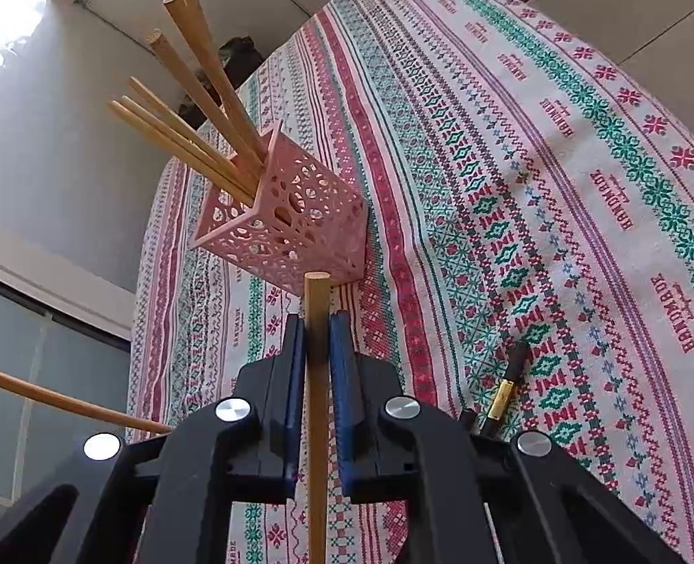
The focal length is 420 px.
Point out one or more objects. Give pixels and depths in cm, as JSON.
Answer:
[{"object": "pink holder", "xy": [288, 228], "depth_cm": 24.7}, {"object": "patterned cloth", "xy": [599, 218], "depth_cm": 19.2}]

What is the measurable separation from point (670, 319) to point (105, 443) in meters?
0.210

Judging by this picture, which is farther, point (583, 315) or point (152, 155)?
point (152, 155)

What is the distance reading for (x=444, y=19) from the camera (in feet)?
1.132

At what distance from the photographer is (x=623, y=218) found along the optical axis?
0.599 ft

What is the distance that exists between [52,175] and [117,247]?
7.50 inches

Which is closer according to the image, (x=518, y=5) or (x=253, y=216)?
(x=253, y=216)

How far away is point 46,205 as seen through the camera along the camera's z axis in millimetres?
593

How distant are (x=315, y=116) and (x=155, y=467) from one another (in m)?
0.423

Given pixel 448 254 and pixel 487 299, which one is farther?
pixel 448 254

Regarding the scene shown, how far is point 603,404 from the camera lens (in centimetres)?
16.1

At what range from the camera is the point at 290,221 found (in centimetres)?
25.2

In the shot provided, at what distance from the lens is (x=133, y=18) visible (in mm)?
903

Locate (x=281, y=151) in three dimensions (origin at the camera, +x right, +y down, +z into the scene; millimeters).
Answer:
(-41, -82, 255)

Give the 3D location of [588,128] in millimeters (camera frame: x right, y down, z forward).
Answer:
(146, -85, 209)

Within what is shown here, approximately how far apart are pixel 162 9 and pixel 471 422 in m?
1.212

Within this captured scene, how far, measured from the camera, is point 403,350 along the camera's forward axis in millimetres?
253

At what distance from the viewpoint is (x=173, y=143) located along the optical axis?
0.938 feet
